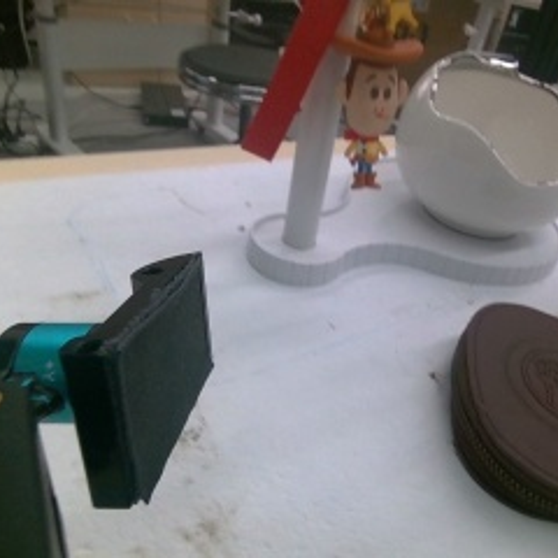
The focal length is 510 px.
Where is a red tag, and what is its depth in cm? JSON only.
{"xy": [284, 105], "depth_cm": 22.9}
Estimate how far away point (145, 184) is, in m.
0.348
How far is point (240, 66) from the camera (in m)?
1.099
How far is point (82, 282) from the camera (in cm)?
25.4
